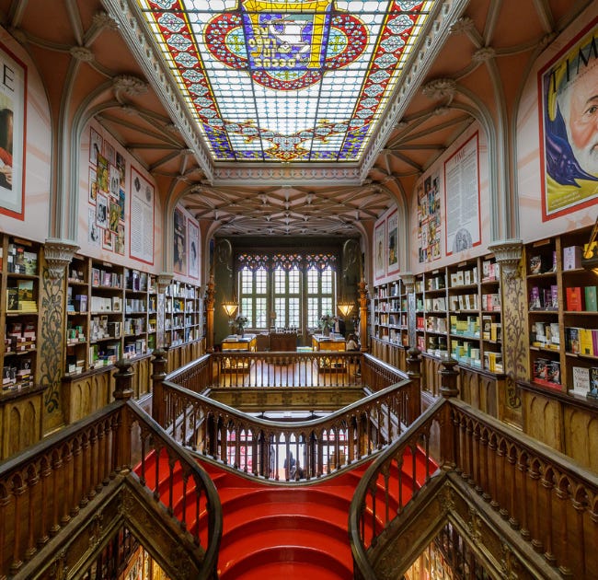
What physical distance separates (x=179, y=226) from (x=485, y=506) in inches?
378

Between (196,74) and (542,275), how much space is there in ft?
18.3

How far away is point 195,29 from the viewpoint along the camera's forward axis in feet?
14.3

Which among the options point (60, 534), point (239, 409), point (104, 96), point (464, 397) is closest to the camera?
point (60, 534)

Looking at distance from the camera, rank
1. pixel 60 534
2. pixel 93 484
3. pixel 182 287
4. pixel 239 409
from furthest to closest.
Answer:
pixel 182 287 → pixel 239 409 → pixel 93 484 → pixel 60 534

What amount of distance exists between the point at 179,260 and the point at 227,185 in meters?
2.66

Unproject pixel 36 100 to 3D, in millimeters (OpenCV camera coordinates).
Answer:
(-3251, -2340, 4238)

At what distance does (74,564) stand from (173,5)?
219 inches

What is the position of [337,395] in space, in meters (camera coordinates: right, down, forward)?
(0.85, 2.35, 7.64)

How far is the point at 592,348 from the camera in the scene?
11.2 feet

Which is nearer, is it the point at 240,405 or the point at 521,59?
the point at 521,59

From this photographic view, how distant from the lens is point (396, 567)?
306 centimetres

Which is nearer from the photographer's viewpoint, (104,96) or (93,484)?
(93,484)

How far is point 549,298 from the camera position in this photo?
414cm

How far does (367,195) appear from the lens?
1001 centimetres

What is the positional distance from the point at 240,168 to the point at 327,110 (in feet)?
10.5

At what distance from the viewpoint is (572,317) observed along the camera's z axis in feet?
12.5

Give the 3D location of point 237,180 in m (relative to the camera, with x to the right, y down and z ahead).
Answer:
(-1.57, -2.80, 8.80)

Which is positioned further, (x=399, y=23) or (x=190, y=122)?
(x=190, y=122)

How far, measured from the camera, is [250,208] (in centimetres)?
1124

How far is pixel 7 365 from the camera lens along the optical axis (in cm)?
402

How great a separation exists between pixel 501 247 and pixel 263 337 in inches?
379

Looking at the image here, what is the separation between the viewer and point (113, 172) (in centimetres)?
619
